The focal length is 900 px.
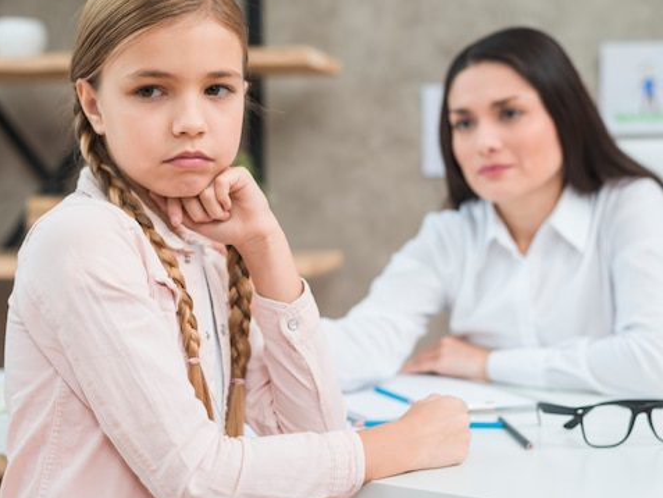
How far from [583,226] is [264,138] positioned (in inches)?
42.0

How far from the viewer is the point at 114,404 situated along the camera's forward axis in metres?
0.77

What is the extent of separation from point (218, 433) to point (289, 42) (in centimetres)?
169

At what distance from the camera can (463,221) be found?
1625mm

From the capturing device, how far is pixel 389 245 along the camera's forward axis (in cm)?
233

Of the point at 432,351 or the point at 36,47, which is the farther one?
the point at 36,47

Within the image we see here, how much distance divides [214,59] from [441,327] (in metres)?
1.53

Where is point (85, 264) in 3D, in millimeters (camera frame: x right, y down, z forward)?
(-213, 14, 780)

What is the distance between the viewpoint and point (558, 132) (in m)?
1.51

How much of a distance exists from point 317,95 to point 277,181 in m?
0.25

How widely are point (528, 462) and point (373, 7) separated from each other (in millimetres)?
1634

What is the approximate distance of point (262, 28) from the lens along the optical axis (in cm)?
233

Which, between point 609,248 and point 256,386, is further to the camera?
point 609,248

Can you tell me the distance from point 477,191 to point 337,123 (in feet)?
2.84

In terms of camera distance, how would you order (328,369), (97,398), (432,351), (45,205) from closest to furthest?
(97,398) < (328,369) < (432,351) < (45,205)

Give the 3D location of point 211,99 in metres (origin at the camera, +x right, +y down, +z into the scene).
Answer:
(-0.12, -0.15, 0.88)

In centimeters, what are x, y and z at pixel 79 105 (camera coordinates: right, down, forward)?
(-26, -15, 94)

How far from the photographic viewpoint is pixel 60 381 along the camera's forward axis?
2.67 ft

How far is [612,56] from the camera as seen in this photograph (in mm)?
2154

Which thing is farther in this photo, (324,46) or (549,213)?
(324,46)

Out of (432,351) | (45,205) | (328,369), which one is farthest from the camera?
(45,205)

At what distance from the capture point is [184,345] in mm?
875

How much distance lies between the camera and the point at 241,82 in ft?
2.98
